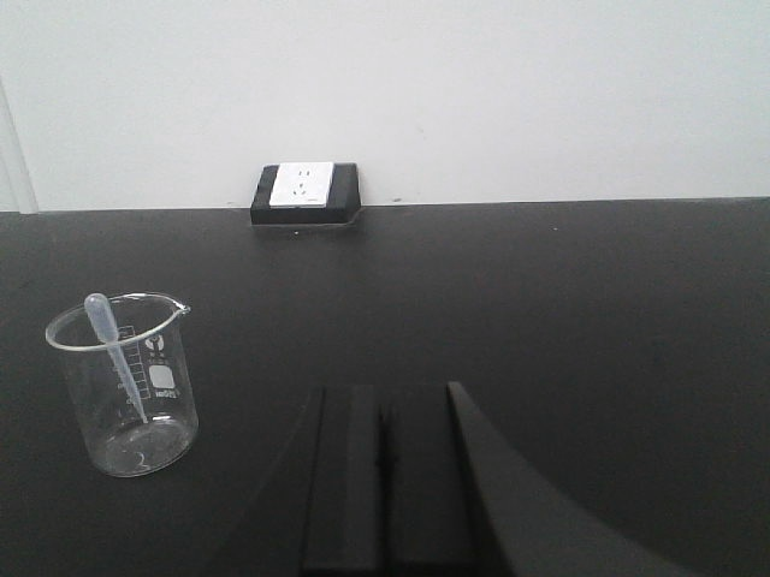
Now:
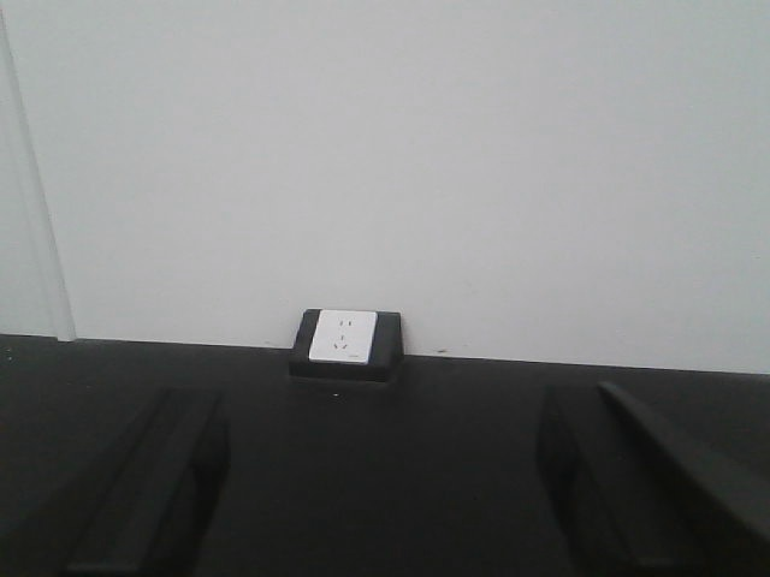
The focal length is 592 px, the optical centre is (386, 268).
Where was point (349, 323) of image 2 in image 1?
[307, 173]
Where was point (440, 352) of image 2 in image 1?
[395, 201]
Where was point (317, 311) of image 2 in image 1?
[276, 166]
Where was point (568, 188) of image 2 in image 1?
[510, 24]
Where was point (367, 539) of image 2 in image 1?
[326, 310]
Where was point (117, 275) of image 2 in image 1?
[75, 142]
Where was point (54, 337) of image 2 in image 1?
[17, 211]
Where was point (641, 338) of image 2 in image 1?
[579, 172]
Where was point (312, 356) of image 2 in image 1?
[272, 202]
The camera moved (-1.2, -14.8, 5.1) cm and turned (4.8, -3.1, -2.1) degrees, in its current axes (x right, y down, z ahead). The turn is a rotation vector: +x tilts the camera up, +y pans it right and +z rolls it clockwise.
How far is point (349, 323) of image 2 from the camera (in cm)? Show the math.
Same point in image 1: (307, 173)
Lens distortion: small
Corrected for the turn = (307, 173) rotated by (-4.8, 3.1, 2.1) degrees = (343, 222)
Shift in y = 222 − 323 = -101 px
Pixels from centre = 222 − 268 = -46 px
Depth = (focal length × move down − pixels from centre × move ahead) ÷ shift = (592 × (-14.8) − (-46) × 5.1) ÷ (-101) = (-8761.6 − (-234.6)) ÷ (-101) = -8527 ÷ (-101) = 84.4 cm
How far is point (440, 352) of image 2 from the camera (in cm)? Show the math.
Same point in image 1: (395, 201)
Lens distortion: small
Corrected for the turn = (395, 201) rotated by (-4.8, 3.1, 2.1) degrees = (428, 252)
Shift in y = 252 − 352 = -100 px
Pixels from centre = 252 − 268 = -16 px
Depth = (focal length × move down − pixels from centre × move ahead) ÷ shift = (592 × (-14.8) − (-16) × 5.1) ÷ (-100) = (-8761.6 − (-81.6)) ÷ (-100) = -8680 ÷ (-100) = 86.8 cm
